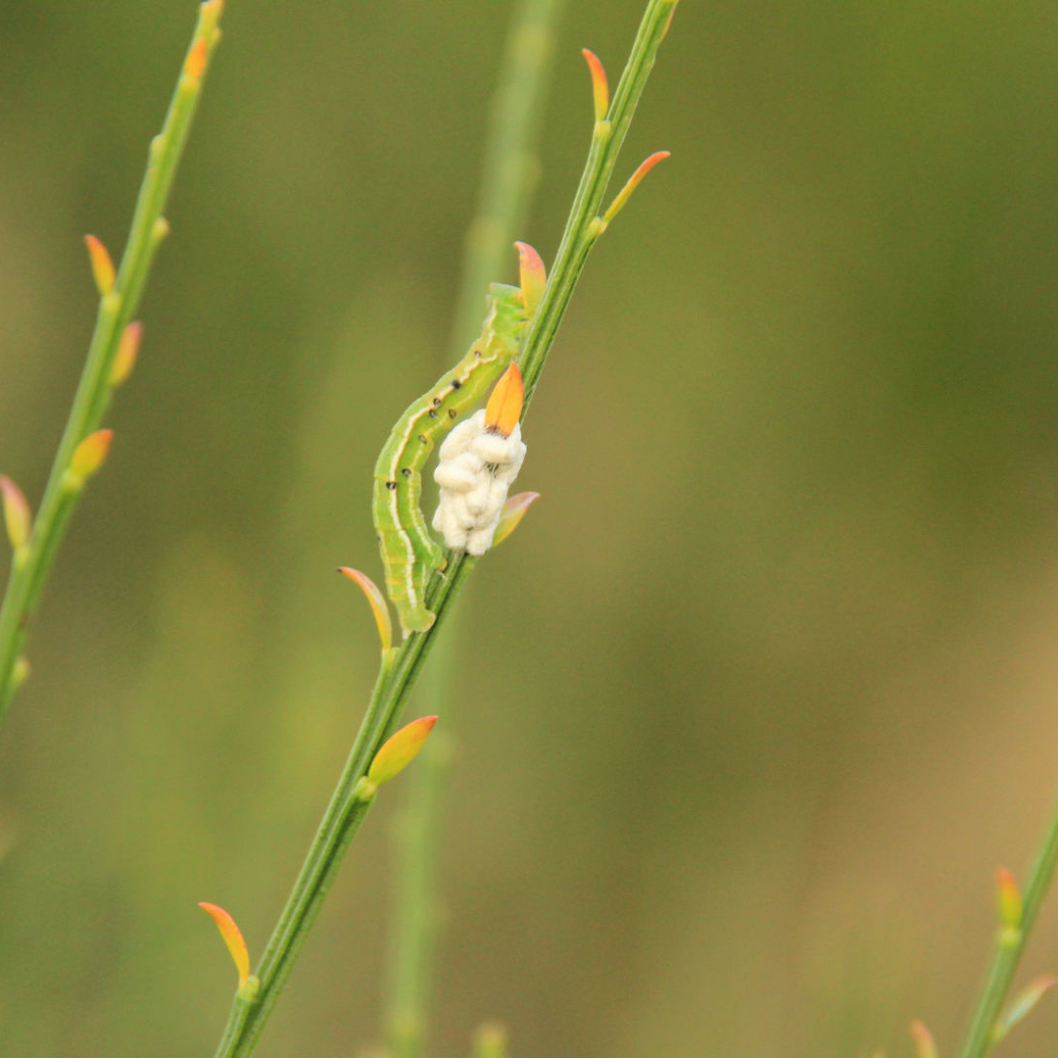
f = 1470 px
How much distance separates the camera from the caterpillar body segment?
It's about 8.9 centimeters away.
Tell me how far it is between the caterpillar body segment @ (415,448) and the white cocoon cluster @ (474,483).
It's about 1.3 centimeters.
What distance is the white cocoon cluster from the camera at?
7.7 centimeters, roughly.
